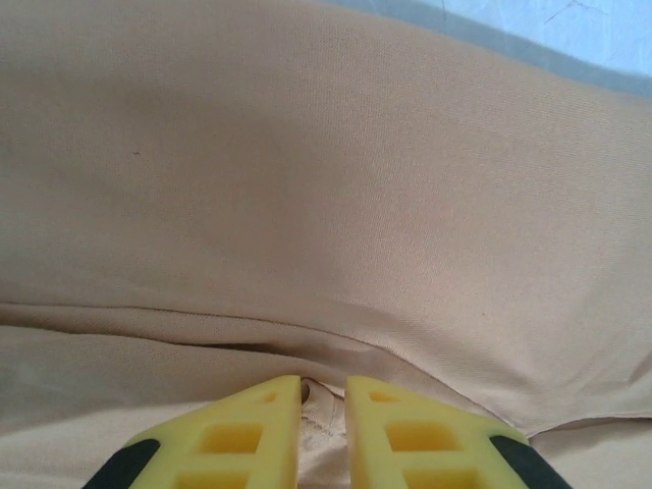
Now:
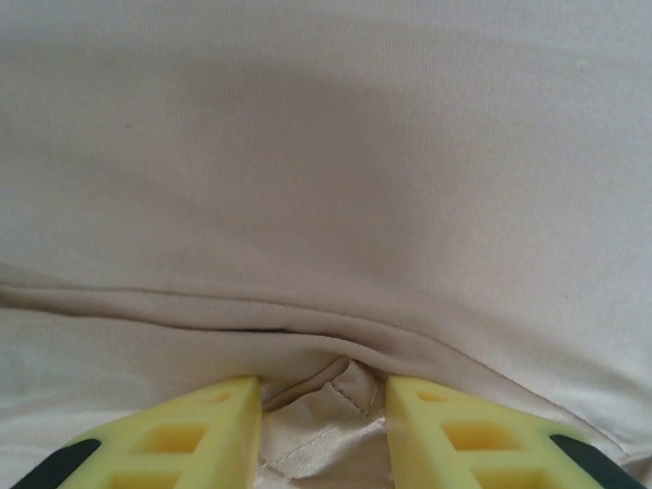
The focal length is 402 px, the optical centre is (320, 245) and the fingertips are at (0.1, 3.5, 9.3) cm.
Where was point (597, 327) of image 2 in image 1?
[503, 338]
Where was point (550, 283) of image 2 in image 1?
[473, 304]
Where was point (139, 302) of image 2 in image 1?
[139, 319]
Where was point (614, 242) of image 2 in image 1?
[517, 274]
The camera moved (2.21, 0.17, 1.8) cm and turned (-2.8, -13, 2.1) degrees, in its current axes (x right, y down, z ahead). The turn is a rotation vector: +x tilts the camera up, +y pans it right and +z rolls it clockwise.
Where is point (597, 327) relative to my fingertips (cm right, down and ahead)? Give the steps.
In image 1: (503, 338)
Lens distortion: small
Corrected for the turn = (503, 338) rotated by (2.8, 13, -2.1) degrees = (629, 320)
Parallax in x = 629 - 597 = 32 px
Pixels from centre = 629 - 320 = 309 px
Depth = (focal length * move right - pixels from centre * move ahead) / parallax = (402 * 2.21 - 309 * 1.8) / 32 = (888.42 - 556.2) / 32 = 332.22 / 32 = 10.4 cm
Right of the camera = (x - centre x) * depth / focal length = (597 - 320) * 10.4 / 402 = 7.2 cm
Down from the camera = (y - centre y) * depth / focal length = (327 - 245) * 10.4 / 402 = 2.1 cm
From the fingertips = (right, down, depth) - fingertips = (7.2, 2.1, 10.4) - (0.1, 3.5, 9.3) = (7.1, -1.4, 1.1) cm
Between the fingers? no
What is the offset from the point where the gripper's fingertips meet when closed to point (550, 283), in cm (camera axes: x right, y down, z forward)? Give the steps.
In image 1: (473, 304)
Lens distortion: small
Corrected for the turn = (473, 304) rotated by (2.8, 13, -2.1) degrees = (590, 282)
Parallax in x = 590 - 550 = 40 px
Pixels from centre = 590 - 320 = 270 px
Depth = (focal length * move right - pixels from centre * move ahead) / parallax = (402 * 2.21 - 270 * 1.8) / 40 = (888.42 - 486) / 40 = 402.42 / 40 = 10.1 cm
Right of the camera = (x - centre x) * depth / focal length = (550 - 320) * 10.1 / 402 = 5.8 cm
Down from the camera = (y - centre y) * depth / focal length = (283 - 245) * 10.1 / 402 = 1.0 cm
From the fingertips = (right, down, depth) - fingertips = (5.8, 1.0, 10.1) - (0.1, 3.5, 9.3) = (5.7, -2.5, 0.8) cm
Between the fingers? no
